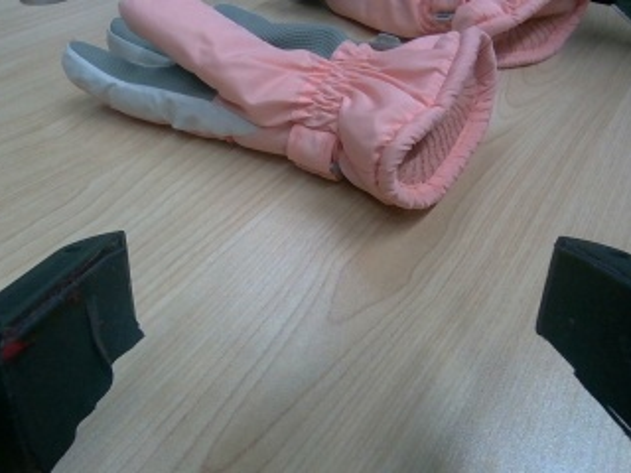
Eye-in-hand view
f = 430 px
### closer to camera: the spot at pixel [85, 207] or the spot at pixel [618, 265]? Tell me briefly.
That would be the spot at pixel [618, 265].

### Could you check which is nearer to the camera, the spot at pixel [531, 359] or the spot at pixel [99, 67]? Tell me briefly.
Closer: the spot at pixel [531, 359]

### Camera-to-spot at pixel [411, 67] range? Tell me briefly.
17.3 cm.

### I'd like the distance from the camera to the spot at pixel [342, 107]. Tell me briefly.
Approximately 17.0 cm.

